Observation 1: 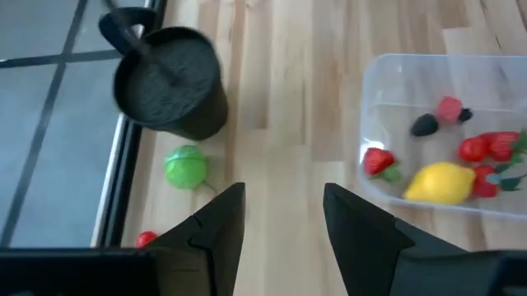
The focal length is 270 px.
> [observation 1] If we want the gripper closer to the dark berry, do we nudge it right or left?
Right
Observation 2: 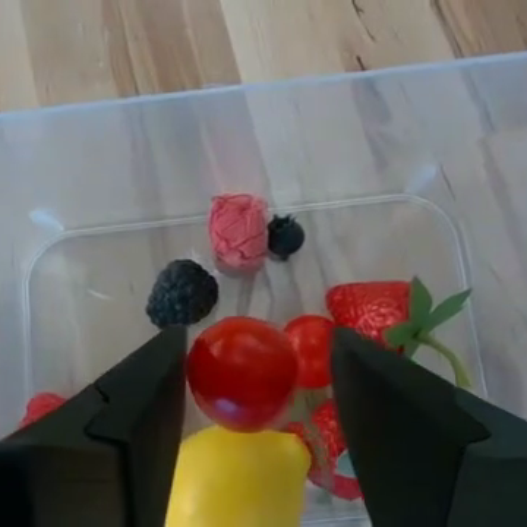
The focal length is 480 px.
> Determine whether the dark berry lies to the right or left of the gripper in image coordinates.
Left
